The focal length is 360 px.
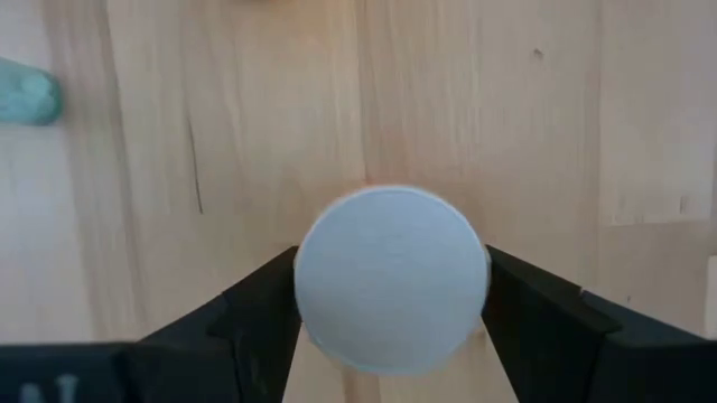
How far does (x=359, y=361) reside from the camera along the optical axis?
0.282ft

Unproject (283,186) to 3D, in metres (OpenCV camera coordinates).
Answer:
(-0.029, -0.007, 0.145)

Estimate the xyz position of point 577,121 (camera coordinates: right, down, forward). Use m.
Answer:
(0.087, -0.032, 0.143)

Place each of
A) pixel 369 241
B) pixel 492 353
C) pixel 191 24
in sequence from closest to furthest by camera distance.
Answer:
pixel 369 241
pixel 191 24
pixel 492 353

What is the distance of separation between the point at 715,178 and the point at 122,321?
253 mm

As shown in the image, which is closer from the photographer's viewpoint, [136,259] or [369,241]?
[369,241]

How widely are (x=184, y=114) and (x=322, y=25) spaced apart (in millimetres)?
64

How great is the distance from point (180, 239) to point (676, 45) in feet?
0.689

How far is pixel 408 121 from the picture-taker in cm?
14.2

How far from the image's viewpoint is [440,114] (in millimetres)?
142

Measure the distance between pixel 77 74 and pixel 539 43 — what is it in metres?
0.178

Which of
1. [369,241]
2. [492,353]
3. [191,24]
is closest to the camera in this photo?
[369,241]

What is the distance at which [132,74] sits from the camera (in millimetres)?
138

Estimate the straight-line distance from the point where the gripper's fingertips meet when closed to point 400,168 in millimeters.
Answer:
49

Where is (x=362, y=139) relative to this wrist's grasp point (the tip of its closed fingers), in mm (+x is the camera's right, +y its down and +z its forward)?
(-9, -44, 34)

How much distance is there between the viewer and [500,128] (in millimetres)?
143

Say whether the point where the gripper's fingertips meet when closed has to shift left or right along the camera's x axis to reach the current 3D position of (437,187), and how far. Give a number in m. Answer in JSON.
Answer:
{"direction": "right", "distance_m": 0.022}

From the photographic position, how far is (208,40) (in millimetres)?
137

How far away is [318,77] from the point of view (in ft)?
0.458

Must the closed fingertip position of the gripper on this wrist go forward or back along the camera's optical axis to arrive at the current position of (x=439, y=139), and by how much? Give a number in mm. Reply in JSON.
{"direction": "forward", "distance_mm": 34}

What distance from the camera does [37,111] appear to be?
0.131 m

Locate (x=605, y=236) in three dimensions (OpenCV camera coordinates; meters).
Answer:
(0.103, 0.014, 0.150)

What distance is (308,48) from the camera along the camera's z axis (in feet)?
0.453

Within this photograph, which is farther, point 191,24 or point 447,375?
point 447,375

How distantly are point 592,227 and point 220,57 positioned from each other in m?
0.164

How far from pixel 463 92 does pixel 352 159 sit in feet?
0.166

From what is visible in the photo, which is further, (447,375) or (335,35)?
(447,375)
